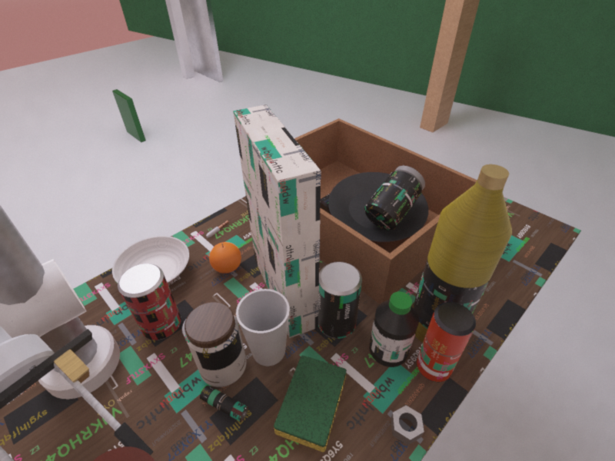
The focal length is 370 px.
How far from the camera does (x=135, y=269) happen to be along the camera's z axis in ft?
1.893

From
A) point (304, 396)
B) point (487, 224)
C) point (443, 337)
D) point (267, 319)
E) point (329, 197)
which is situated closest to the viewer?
point (487, 224)

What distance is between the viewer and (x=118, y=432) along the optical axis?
31.3 centimetres

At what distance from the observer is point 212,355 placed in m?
0.497

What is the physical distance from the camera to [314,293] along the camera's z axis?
0.571 meters

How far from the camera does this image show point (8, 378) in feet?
0.944

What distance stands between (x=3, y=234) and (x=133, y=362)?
279mm

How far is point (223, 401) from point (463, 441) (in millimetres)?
996

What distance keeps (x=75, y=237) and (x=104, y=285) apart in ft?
4.726

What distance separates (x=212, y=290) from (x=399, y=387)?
14.38 inches

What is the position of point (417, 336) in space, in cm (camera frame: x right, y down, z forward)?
(18.2, 17.4, 61.6)

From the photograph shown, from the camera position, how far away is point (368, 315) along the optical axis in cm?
65.5

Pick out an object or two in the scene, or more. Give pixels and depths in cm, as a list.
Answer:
- sponge [310, 403]: 51.8 cm
- bowl [154, 253]: 76.1 cm
- can [150, 300]: 55.6 cm
- jar [394, 197]: 71.5 cm

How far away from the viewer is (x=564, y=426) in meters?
1.214

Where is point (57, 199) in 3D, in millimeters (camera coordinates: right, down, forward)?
(-1435, -178, 2147)

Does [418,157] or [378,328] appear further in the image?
[418,157]

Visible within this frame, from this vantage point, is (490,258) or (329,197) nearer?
(490,258)

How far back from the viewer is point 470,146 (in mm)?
2546
